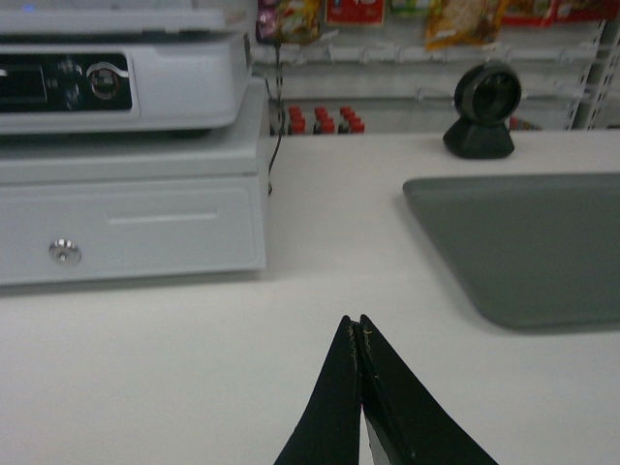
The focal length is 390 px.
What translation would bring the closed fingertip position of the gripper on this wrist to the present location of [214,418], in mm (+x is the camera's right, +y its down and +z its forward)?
(-67, 80, 122)

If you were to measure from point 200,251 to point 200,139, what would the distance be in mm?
88

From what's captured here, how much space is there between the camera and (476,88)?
1.876 ft

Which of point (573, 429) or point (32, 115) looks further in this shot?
point (32, 115)

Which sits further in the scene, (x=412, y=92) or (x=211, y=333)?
(x=412, y=92)

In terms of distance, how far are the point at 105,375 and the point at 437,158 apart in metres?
0.544

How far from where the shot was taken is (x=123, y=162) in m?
0.270

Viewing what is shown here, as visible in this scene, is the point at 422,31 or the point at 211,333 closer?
the point at 211,333

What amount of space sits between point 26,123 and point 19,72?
0.031 m

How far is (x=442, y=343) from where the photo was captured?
271 millimetres

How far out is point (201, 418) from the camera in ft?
0.730

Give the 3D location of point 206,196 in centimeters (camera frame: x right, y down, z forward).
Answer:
(-8.0, -3.2, 28.8)

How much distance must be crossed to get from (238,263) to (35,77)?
182 millimetres

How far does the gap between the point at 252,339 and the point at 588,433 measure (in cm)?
20.8

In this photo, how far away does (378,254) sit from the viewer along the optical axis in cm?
37.5

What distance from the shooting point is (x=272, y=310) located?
0.994 ft

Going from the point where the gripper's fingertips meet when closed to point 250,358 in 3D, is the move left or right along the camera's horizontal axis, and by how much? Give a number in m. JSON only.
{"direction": "left", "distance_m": 0.053}

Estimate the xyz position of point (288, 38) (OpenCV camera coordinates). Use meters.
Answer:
(-0.074, -0.534, 1.030)

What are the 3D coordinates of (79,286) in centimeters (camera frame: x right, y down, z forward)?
(-19.9, 3.9, 32.8)

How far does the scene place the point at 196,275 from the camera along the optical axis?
0.341m

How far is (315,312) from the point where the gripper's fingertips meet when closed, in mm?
205

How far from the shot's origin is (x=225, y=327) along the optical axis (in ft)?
0.940

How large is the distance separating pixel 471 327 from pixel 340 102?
100.4 centimetres

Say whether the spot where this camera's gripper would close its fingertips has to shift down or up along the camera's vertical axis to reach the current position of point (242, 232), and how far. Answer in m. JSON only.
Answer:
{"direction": "up", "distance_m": 0.028}

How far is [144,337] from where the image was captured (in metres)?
0.278

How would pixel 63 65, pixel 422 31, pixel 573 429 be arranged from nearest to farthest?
pixel 573 429
pixel 63 65
pixel 422 31

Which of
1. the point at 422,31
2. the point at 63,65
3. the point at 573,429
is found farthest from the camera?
the point at 422,31
